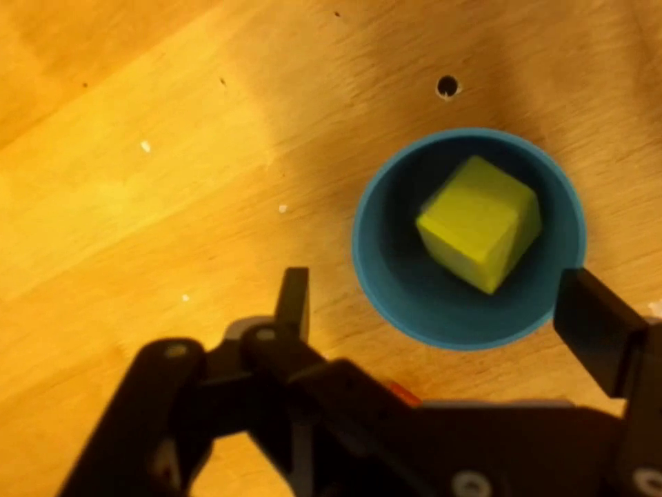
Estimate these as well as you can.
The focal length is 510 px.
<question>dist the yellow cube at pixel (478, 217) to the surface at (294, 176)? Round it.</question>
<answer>11 cm</answer>
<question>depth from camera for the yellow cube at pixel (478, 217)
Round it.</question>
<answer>22 cm</answer>
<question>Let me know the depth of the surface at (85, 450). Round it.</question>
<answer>8 cm</answer>
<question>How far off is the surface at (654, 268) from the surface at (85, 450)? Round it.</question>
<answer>26 cm</answer>
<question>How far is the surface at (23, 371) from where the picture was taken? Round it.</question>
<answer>37 cm</answer>
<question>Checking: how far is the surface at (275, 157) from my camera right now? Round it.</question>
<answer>28 cm</answer>
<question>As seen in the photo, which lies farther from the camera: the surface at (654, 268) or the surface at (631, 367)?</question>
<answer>the surface at (654, 268)</answer>
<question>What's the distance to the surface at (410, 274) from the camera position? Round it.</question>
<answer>26 cm</answer>
